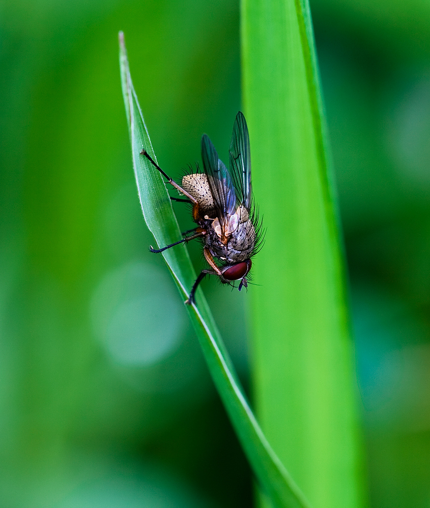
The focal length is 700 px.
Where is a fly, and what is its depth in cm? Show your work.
Pixel: (221, 209)
Endpoints: (224, 282), (236, 115)
Size in pixels = sqrt((236 - 224)^2 + (282 - 115)^2) = 167 px
Physical size ≈ 1.2 cm
Depth = focal length * physical size / size in pixels = 700 * 1.2 / 167 = 5.0 cm
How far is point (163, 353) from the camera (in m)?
0.059
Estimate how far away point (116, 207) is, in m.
0.055
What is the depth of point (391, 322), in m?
0.062
